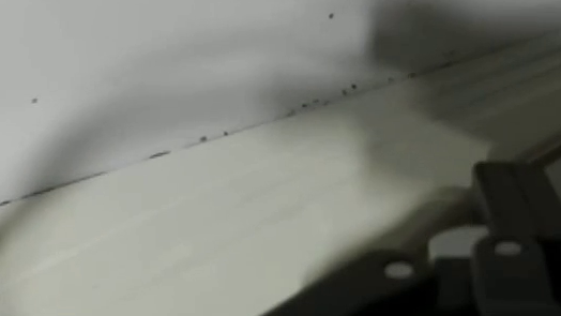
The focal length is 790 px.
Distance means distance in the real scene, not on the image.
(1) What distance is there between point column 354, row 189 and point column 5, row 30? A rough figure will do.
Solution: 0.09 m
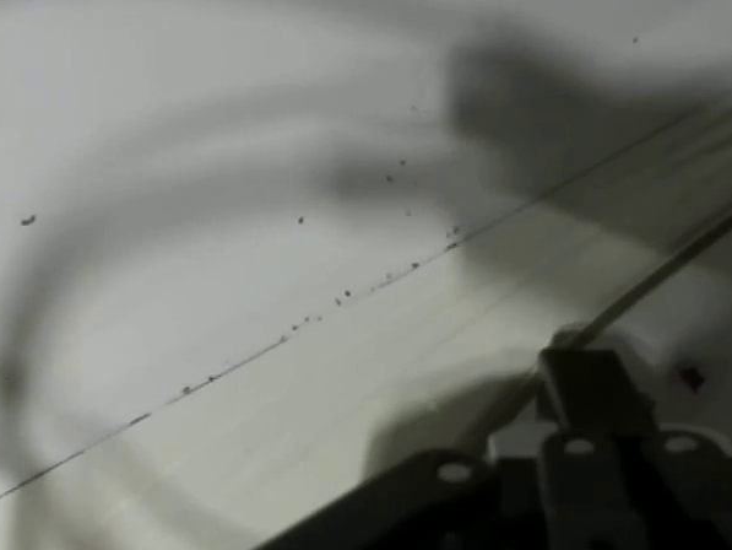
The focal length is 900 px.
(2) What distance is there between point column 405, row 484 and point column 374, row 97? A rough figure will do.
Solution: 0.09 m
